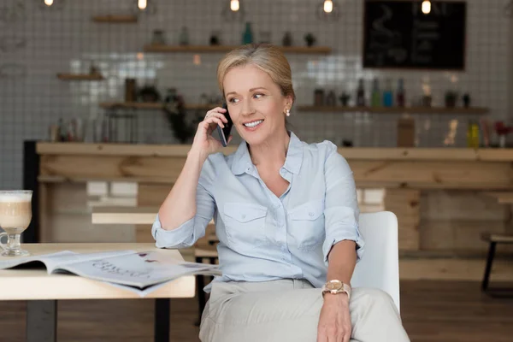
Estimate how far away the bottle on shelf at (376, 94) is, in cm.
720.7
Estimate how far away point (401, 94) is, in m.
7.20
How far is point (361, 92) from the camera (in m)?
7.20
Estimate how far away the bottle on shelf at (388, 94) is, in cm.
721.1
